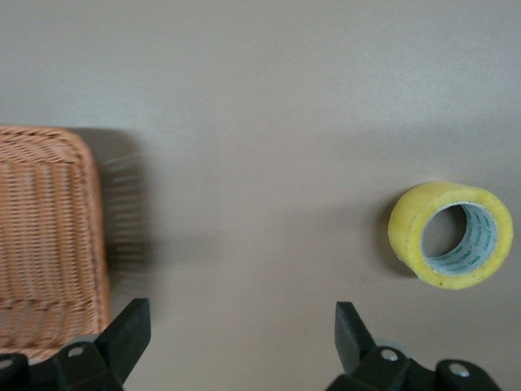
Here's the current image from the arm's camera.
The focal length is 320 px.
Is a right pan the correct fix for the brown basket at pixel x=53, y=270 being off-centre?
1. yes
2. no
2
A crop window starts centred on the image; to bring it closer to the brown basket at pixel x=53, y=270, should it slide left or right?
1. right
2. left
2
